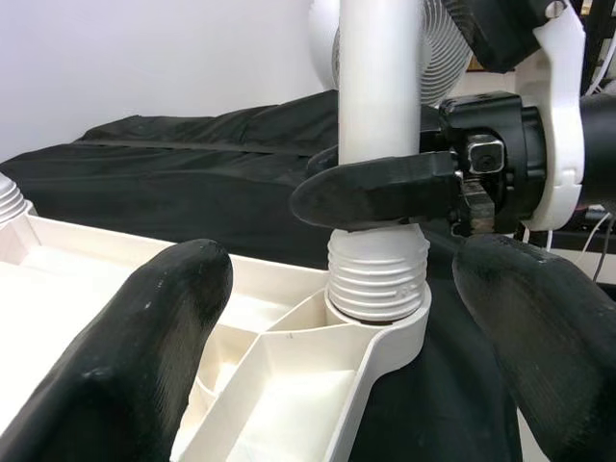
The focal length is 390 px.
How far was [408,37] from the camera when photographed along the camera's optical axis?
16.6cm

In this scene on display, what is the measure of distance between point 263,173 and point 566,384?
36.1 cm

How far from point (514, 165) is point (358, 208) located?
6.3 cm

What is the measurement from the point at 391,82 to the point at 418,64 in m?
0.015

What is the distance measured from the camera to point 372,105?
6.78 inches

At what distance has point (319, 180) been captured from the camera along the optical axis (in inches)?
6.70

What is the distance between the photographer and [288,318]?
0.709 ft

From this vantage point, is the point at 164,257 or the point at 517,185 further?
the point at 517,185

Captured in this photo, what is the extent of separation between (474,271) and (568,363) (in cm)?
3.2

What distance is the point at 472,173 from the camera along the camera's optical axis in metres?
0.156

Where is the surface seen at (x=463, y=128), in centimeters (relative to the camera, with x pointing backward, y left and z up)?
(-15.8, -6.3, 4.1)

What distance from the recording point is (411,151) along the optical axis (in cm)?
17.7

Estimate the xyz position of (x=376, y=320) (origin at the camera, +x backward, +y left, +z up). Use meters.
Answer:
(-0.203, -0.035, -0.048)

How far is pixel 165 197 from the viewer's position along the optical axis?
14.76 inches

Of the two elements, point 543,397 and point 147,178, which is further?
point 147,178

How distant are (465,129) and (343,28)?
74 mm

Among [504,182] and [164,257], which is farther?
[504,182]

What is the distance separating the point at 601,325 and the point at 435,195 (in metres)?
0.098

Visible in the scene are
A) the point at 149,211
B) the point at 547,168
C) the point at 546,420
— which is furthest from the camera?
the point at 149,211

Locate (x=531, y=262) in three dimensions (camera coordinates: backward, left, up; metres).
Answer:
(-0.075, -0.043, -0.006)

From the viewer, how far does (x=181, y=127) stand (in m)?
0.572

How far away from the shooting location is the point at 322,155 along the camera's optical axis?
0.735 ft

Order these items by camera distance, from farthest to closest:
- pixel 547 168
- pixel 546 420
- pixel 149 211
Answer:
1. pixel 149 211
2. pixel 547 168
3. pixel 546 420
